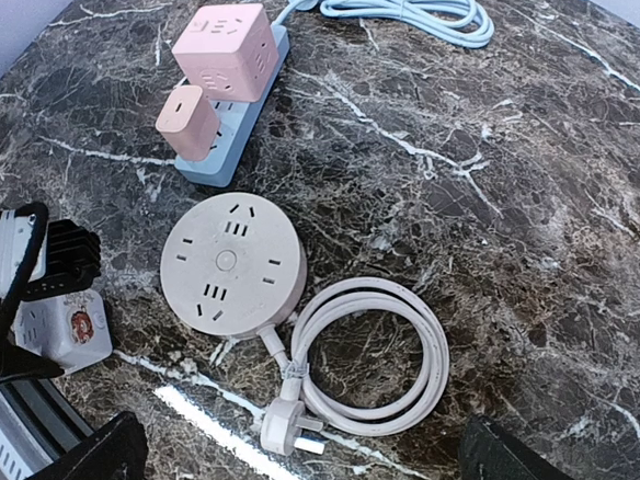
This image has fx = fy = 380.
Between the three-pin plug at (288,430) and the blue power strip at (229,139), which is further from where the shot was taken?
The blue power strip.
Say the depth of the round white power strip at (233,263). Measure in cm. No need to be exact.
24 cm.
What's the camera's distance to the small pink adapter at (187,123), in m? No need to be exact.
0.24 m.
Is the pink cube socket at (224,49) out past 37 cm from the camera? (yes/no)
No.
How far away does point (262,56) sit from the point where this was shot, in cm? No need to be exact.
27 cm.
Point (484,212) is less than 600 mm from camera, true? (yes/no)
Yes.
